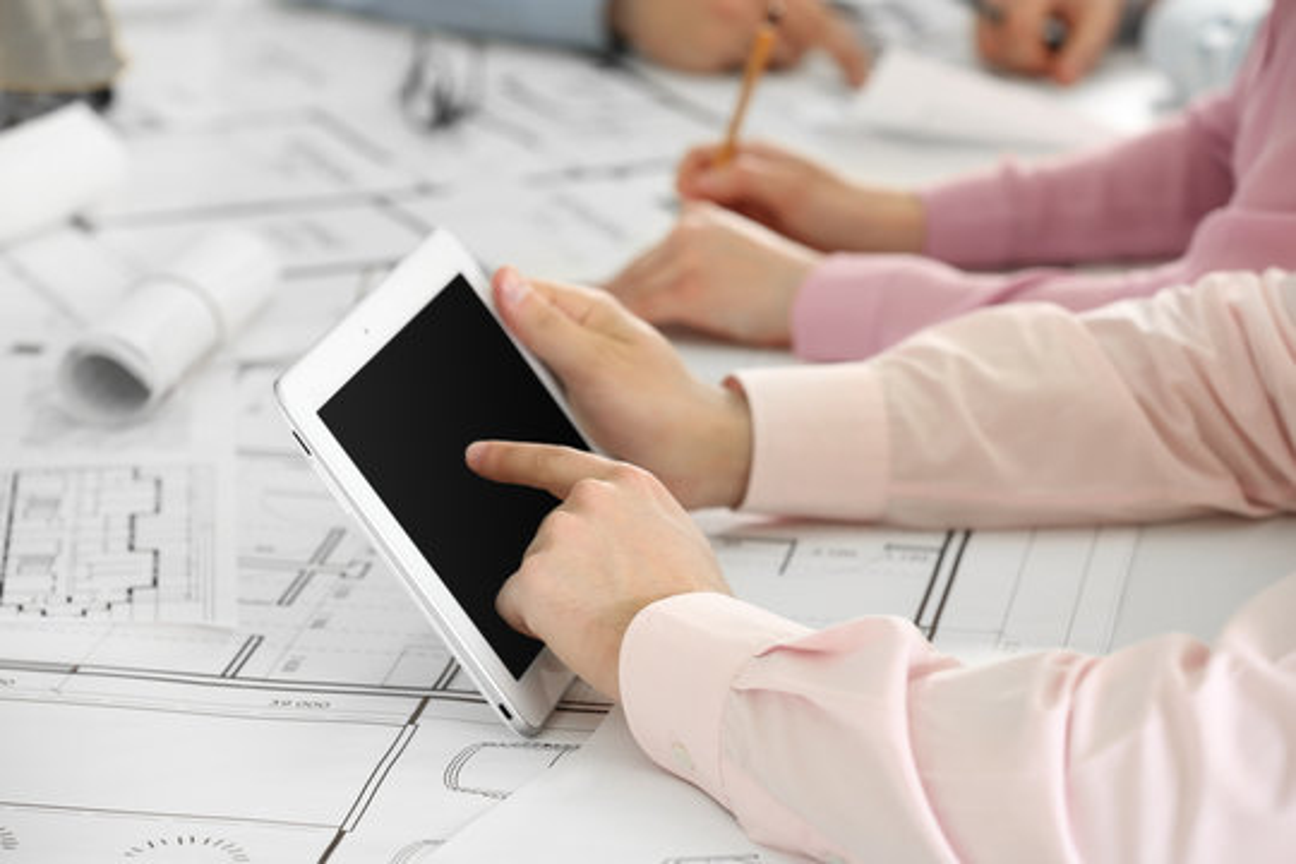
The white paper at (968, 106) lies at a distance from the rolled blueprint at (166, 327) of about 2 ft.
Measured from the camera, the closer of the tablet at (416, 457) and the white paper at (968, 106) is the tablet.
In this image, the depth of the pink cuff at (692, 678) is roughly 4 ft.
